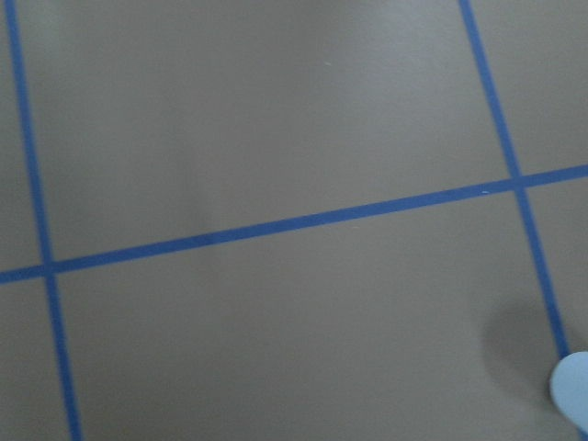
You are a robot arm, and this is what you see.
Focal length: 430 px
How far is the spot at column 106, row 364 from me, looking through this camera?

~34.1 cm.

Checking: how far is the spot at column 313, row 391 from my camera right now?

~33.8 cm.

What is the distance between the camera and the spot at column 6, row 322?

~34.4 cm.

How far away does the spot at column 93, row 62 sit from the point where this was shot?

~36.4 cm.

For this image, determine the depth of the spot at column 9, row 25.

~36.7 cm.

How far is it from the spot at column 391, row 425 over to the spot at column 6, row 322?

~32.0 cm.

